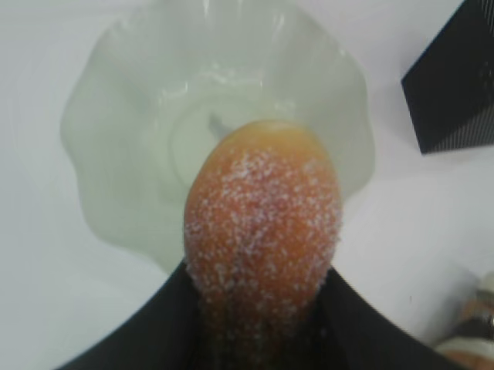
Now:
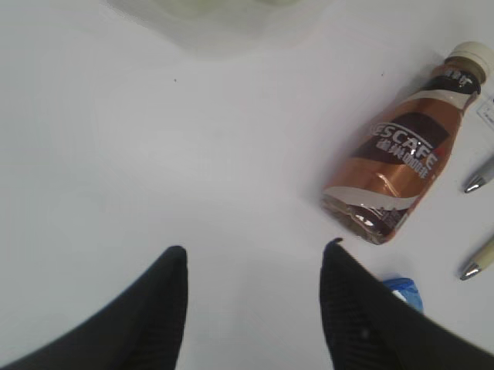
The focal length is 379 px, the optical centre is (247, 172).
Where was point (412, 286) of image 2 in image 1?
out of view
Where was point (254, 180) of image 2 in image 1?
out of view
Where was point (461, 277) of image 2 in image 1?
out of view
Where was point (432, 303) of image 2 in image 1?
out of view
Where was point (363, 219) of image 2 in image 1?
out of view
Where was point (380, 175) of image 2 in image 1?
out of view
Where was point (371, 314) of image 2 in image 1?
on the gripper
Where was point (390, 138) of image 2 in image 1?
out of view
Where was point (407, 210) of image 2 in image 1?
out of view
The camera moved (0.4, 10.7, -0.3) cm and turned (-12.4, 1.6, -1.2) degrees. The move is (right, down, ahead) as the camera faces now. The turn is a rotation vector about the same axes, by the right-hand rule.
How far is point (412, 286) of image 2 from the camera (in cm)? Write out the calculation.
In image 1: out of view, so can't triangulate
Depth ≈ 28.5 cm
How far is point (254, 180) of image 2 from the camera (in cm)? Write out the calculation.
In image 1: out of view, so can't triangulate
Depth ≈ 29.6 cm
